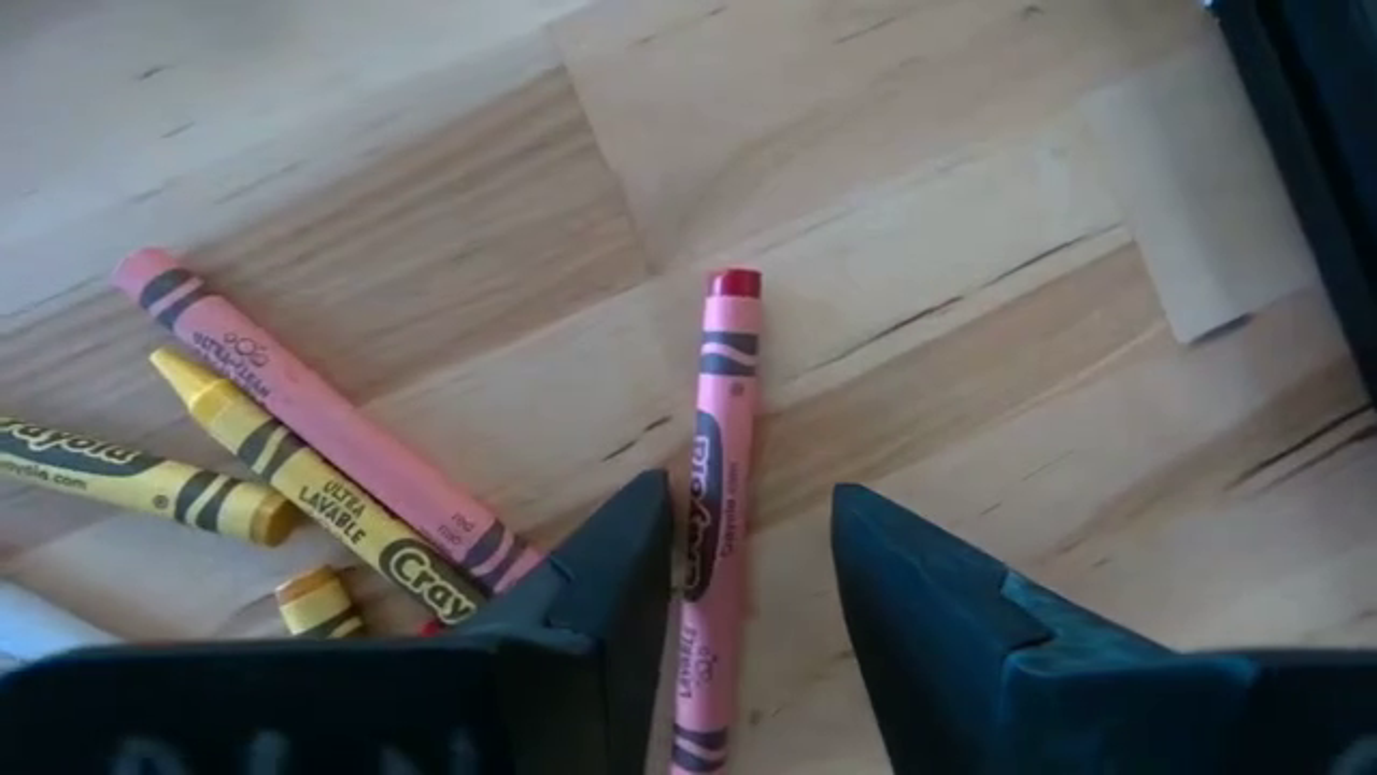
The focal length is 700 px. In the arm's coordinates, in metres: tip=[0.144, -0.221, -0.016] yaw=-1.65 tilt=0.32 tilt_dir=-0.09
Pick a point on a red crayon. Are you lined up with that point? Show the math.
Red crayon: at (711, 461)
Where the gripper would land: (767, 506)
Offset right in the picture ≈ -0.010 m
Offset up in the picture ≈ 0.007 m
Picture right, in the arm's axes = (cos(yaw), sin(yaw)) = (cos(-1.65), sin(-1.65)) = (-0.079, -0.997)
Picture up, in the arm's axes = (-sin(yaw), cos(yaw)) = (0.997, -0.079)
Move = offset right · picture right + offset up · picture up = -0.010 · (-0.079, -0.997) + 0.007 · (0.997, -0.079) = (0.008, 0.009) m
Target = tip + move = (0.144, -0.221) + (0.008, 0.009) = (0.152, -0.212) m
Length of the move = √(0.008² + 0.009²) = 0.012 m
Lined up (within 0.02 m)? 0.012 < 0.02, so yes
